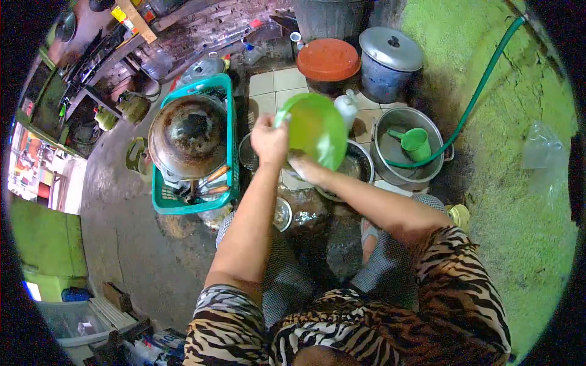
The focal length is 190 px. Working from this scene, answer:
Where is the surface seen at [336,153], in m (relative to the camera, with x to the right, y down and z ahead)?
(0.114, -0.074, 0.528)

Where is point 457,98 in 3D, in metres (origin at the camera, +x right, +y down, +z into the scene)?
(0.679, -0.340, 0.521)

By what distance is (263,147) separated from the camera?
36.9cm

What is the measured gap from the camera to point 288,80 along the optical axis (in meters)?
1.046

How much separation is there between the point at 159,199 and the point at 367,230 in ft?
2.966

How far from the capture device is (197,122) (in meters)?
0.615

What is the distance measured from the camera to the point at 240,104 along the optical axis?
104.2cm

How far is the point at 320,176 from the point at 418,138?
0.622m

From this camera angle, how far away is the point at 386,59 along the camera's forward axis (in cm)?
63.9

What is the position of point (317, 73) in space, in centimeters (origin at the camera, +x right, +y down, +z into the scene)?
(10.3, -52.4, 82.8)

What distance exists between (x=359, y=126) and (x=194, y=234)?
1.047 metres

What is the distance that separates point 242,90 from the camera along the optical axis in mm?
1048

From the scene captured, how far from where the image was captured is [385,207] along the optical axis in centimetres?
33.5

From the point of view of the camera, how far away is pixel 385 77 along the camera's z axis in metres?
0.730

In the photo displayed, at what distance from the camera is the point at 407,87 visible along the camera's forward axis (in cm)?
72.5

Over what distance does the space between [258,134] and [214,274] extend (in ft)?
0.952

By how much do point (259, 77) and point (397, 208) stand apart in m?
1.101

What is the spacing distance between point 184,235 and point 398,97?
4.432ft
